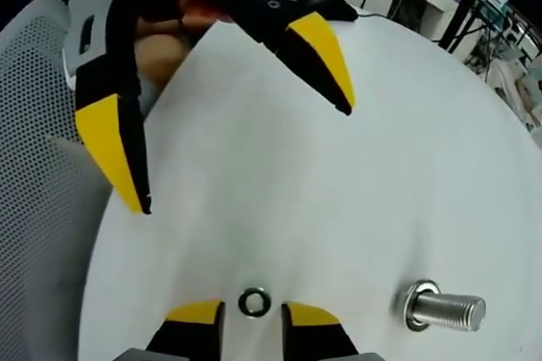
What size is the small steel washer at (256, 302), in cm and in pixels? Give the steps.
Actual size ~ 1.9 cm
Opposite edges: (238, 302), (271, 302)
Apparent size = 271 - 238 = 33 px
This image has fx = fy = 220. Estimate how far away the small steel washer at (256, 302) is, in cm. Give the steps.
Depth = focal length * actual size / apparent size = 220 * 1.9 / 33 = 12.7 cm
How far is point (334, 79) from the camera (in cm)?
7.6
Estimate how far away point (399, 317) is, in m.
0.11
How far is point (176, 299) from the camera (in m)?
0.13
